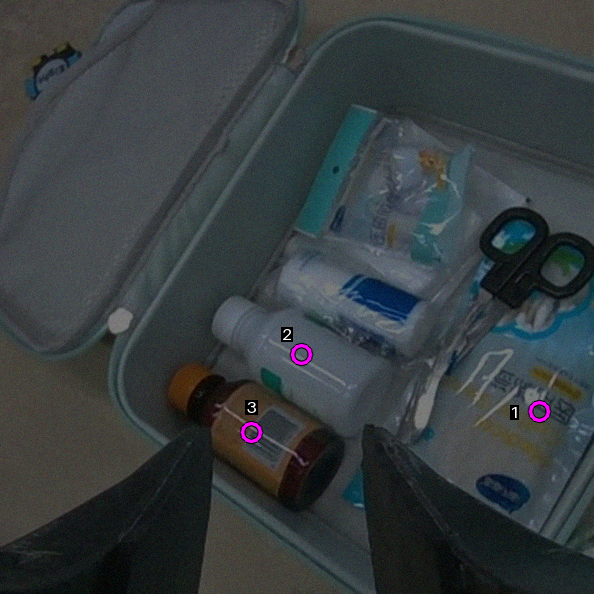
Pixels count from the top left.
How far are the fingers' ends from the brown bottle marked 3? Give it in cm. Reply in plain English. My estimate: 17.7 cm.
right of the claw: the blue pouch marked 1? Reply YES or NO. YES.
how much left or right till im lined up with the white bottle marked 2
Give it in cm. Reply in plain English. My estimate is 0.7 cm to the right.
